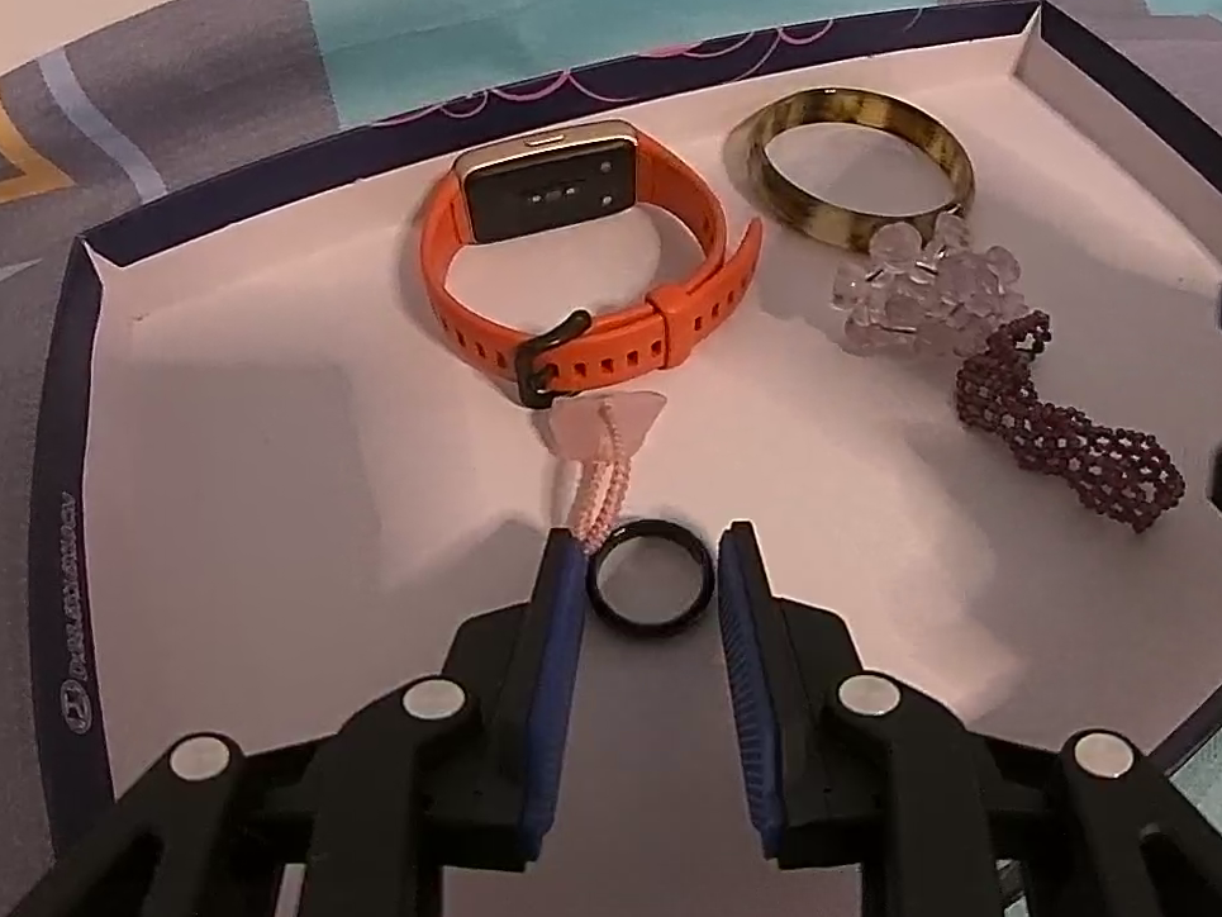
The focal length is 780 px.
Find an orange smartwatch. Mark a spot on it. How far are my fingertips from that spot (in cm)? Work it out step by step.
Where the fingertips would meet: pixel (644, 554), depth ≈ 13.1 cm
Orange smartwatch: pixel (559, 177), depth ≈ 17.6 cm
Forward = object depth - fingertip depth = 17.6 - 13.1 = 4.5 cm
Right of the fingertips ≈ -2.0 cm
Down from the fingertips ≈ -7.5 cm
Straight-line distance = sqrt(forward^2 + right^2 + down^2) = sqrt(4.5^2 + (-2.0)^2 + (-7.5)^2) = 9.0 cm
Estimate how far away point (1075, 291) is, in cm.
17.8
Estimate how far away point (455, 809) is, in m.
0.067
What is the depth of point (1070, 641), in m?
0.123
